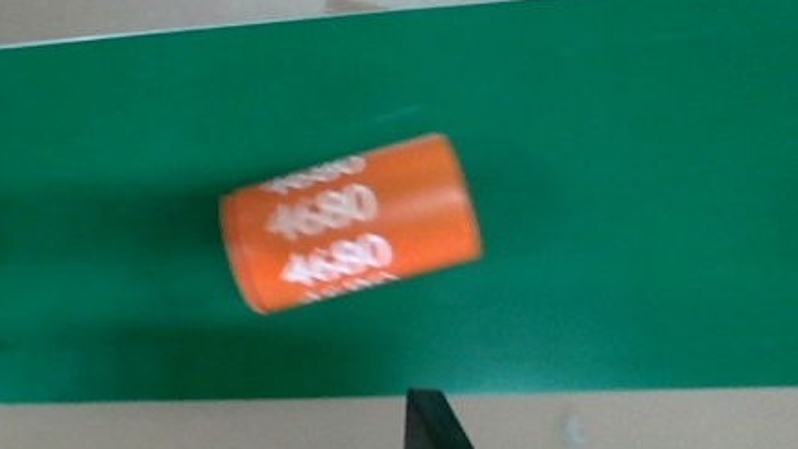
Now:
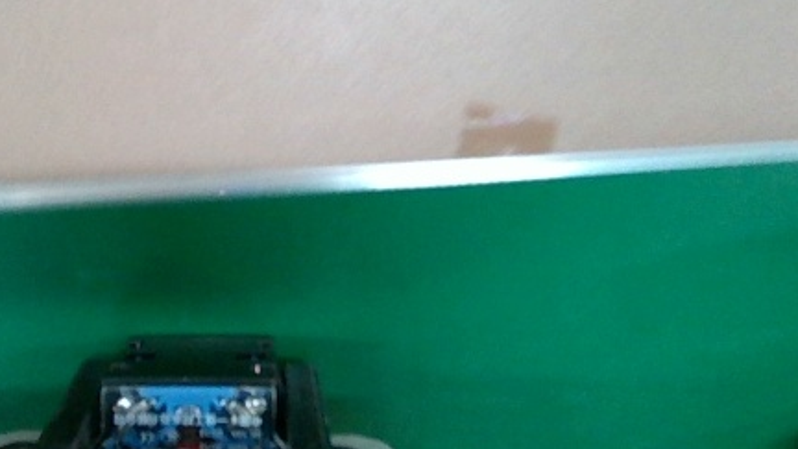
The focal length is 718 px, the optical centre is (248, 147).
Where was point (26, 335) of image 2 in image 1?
[27, 121]
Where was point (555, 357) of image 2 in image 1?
[326, 129]
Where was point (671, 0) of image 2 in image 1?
out of view
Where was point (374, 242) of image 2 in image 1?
[218, 62]
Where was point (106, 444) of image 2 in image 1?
on the gripper
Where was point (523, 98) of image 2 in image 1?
out of view
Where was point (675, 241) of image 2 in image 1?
[393, 57]
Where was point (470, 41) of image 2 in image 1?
out of view
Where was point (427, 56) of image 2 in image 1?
out of view
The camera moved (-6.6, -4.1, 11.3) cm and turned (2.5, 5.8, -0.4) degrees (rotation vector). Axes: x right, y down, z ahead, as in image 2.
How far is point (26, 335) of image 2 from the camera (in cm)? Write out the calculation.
Match in image 1: (27, 121)
Lens distortion: small
Corrected for the turn = (27, 121) rotated by (-2.5, -5.8, 0.4) degrees = (-55, 150)
Shift in y = 150 − 335 = -185 px
Pixels from centre = 150 − 147 = 3 px
Depth = (focal length × move down − pixels from centre × move ahead) ÷ shift = (718 × (-4.1) − 3 × 11.3) ÷ (-185) = (-2943.8 − 33.9) ÷ (-185) = -2977.7 ÷ (-185) = 16.1 cm
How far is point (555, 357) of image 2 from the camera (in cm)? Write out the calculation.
Match in image 1: (326, 129)
Lens distortion: small
Corrected for the turn = (326, 129) rotated by (-2.5, -5.8, 0.4) degrees = (253, 161)
Shift in x = 253 − 555 = -302 px
Pixels from centre = 253 − 248 = 5 px
Depth = (focal length × move right − pixels from centre × move ahead) ÷ shift = (718 × (-6.6) − 5 × 11.3) ÷ (-302) = (-4738.8 − 56.5) ÷ (-302) = -4795.3 ÷ (-302) = 15.9 cm
